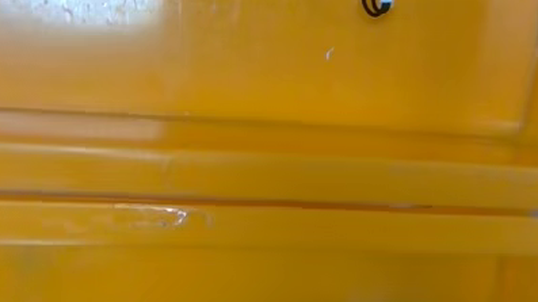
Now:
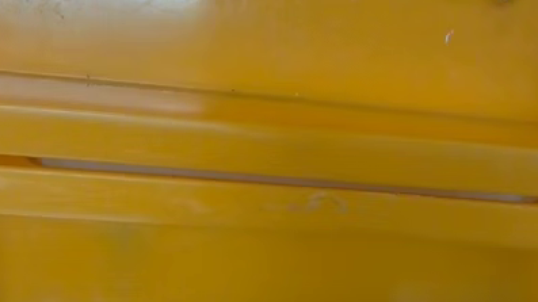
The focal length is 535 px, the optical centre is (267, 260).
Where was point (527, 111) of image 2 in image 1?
[411, 121]
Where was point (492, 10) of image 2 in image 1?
[366, 27]
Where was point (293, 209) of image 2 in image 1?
[164, 224]
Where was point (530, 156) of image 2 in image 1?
[387, 165]
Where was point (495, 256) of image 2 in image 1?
[394, 260]
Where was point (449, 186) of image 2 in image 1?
[313, 196]
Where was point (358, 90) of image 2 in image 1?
[246, 107]
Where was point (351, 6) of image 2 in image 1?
[232, 28]
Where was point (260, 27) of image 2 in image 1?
[146, 51]
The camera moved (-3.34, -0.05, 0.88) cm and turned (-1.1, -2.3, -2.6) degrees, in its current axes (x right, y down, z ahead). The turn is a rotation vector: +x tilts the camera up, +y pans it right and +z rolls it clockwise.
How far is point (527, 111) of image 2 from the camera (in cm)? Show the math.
Same point in image 1: (411, 121)
Lens distortion: small
Corrected for the turn = (411, 121) rotated by (1.1, 2.3, 2.6) degrees = (442, 116)
Disparity in x = 442 - 527 = -85 px
Pixels from centre = 442 - 267 = 175 px
Depth = (focal length * move right - pixels from centre * move ahead) / disparity = (535 * (-3.34) - 175 * 0.88) / (-85) = (-1786.9 - 154) / (-85) = -1940.9 / (-85) = 22.8 cm
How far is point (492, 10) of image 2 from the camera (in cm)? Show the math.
Same point in image 1: (366, 27)
Lens distortion: small
Corrected for the turn = (366, 27) rotated by (1.1, 2.3, 2.6) degrees = (400, 18)
Disparity in x = 400 - 492 = -92 px
Pixels from centre = 400 - 267 = 133 px
Depth = (focal length * move right - pixels from centre * move ahead) / disparity = (535 * (-3.34) - 133 * 0.88) / (-92) = (-1786.9 - 117.04) / (-92) = -1903.94 / (-92) = 20.7 cm
